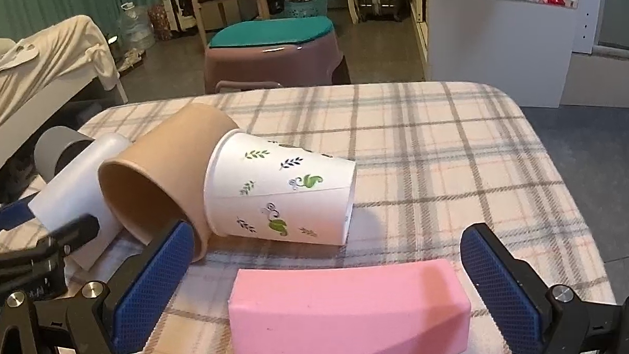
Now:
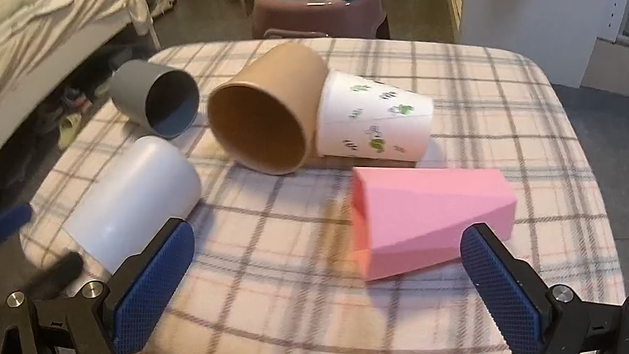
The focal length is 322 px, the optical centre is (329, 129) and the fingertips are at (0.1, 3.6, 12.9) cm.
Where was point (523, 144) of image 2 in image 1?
[491, 202]
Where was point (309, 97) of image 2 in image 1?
[196, 172]
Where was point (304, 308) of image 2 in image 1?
out of view
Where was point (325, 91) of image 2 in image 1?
[211, 162]
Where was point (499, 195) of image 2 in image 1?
[437, 305]
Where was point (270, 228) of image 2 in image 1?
[170, 327]
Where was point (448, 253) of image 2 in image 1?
out of view
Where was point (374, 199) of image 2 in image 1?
[246, 327]
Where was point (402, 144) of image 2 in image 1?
[310, 226]
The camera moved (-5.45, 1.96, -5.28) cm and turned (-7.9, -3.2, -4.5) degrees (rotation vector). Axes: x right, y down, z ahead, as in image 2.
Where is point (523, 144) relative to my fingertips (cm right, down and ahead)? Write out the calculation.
In image 1: (491, 202)
Lens distortion: too large to triangulate
Estimated depth: about 26.1 cm
Right of the camera: about 18.1 cm
Down from the camera: about 1.4 cm
Offset = (right, down, depth) - fingertips = (18.1, 1.4, 26.1) - (0.1, 3.6, 12.9) = (18.0, -2.2, 13.2) cm
Between the fingers? no
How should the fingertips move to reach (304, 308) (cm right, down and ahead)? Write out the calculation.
In image 1: out of view, so can't triangulate
Estimated depth: about 17.9 cm
Right of the camera: about -1.6 cm
Down from the camera: about 11.3 cm
Offset = (right, down, depth) - fingertips = (-1.6, 11.3, 17.9) - (0.1, 3.6, 12.9) = (-1.7, 7.7, 5.0) cm
Between the fingers? no
